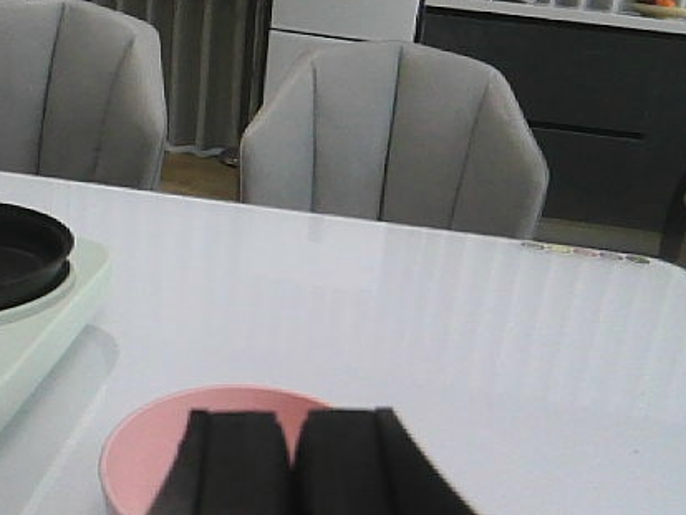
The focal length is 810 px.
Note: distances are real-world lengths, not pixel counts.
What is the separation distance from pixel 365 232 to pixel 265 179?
0.42 meters

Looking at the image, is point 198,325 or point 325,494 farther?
point 198,325

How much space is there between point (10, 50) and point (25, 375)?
43.11 inches

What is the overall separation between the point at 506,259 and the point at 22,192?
52.0 centimetres

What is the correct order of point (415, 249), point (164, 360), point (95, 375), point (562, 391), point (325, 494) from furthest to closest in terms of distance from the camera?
point (415, 249)
point (562, 391)
point (164, 360)
point (95, 375)
point (325, 494)

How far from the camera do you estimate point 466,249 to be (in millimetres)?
878

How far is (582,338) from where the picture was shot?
695 millimetres

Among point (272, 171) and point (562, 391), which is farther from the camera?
point (272, 171)

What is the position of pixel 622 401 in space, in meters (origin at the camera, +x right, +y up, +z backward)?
(0.196, -0.102, -0.599)

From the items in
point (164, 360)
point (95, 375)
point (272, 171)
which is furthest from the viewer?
point (272, 171)

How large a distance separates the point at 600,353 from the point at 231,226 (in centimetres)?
38.3

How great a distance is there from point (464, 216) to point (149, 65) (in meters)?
0.57

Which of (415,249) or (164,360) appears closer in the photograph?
(164,360)

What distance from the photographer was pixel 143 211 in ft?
2.81

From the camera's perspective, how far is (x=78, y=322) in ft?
1.67

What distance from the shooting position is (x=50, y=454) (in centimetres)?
43.9

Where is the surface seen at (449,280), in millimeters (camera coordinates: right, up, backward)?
(101, -22, -785)

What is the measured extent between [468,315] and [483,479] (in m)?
0.24

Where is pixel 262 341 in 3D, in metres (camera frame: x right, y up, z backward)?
(-0.060, -0.063, -0.606)

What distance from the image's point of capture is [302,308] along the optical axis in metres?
0.68

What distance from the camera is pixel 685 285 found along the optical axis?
2.817ft

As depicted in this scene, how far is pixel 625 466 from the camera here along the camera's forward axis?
0.52 metres

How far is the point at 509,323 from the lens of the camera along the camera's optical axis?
70.5cm
